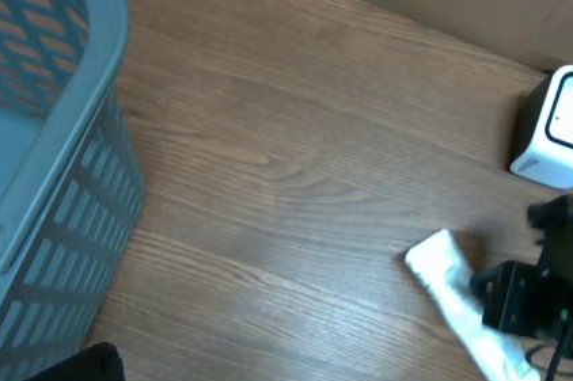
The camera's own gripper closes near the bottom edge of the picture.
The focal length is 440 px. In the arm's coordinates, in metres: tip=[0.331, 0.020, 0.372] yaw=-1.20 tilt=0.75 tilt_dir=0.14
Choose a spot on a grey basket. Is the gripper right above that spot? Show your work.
Grey basket: pixel (26, 178)
Where the gripper would land: (265, 340)
Error right in the picture ≈ -0.121 m
Error up in the picture ≈ 0.072 m
Picture right, in the arm's axes = (cos(yaw), sin(yaw)) = (cos(-1.20), sin(-1.20)) = (0.362, -0.932)
Picture up, in the arm's axes = (-sin(yaw), cos(yaw)) = (0.932, 0.362)
Move = error right · picture right + error up · picture up = -0.121 · (0.362, -0.932) + 0.072 · (0.932, 0.362) = (0.023, 0.139) m
Goal = tip + move = (0.331, 0.020) + (0.023, 0.139) = (0.354, 0.159) m
Length of the move = √(0.023² + 0.139²) = 0.141 m
Lined up (within 0.02 m)? 0.141 ≥ 0.02, so no
